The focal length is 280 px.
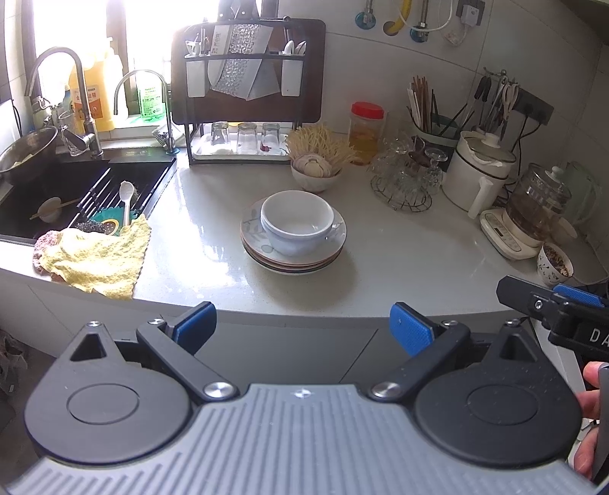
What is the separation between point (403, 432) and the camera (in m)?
0.046

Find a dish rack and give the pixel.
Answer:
(244, 56)

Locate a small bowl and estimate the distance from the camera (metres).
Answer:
(314, 182), 0.601 metres

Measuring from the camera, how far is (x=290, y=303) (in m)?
0.439

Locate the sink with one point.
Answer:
(75, 190)

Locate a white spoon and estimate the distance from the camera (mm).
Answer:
(126, 198), 666 mm

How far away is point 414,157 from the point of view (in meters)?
0.575

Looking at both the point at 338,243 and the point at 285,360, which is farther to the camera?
the point at 285,360

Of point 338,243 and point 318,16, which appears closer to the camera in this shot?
point 338,243

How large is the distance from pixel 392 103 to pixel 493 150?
0.328m

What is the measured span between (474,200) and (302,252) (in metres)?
0.476

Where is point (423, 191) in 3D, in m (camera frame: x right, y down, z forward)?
(0.321, -0.127, 0.713)

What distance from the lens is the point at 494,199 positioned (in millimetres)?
655

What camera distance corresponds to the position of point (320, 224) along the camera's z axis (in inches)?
19.70

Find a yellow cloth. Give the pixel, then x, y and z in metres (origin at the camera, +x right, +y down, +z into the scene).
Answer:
(98, 259), at (-0.389, 0.039, 0.437)

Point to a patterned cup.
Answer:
(553,265)

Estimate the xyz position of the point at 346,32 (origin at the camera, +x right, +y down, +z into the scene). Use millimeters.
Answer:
(113, -551, 612)

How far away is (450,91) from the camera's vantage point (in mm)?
709

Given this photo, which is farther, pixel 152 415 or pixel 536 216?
pixel 536 216

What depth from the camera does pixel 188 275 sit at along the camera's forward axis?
45.1cm

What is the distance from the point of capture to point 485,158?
1.915ft

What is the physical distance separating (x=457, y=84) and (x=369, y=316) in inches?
29.37

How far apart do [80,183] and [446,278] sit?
3.623 ft
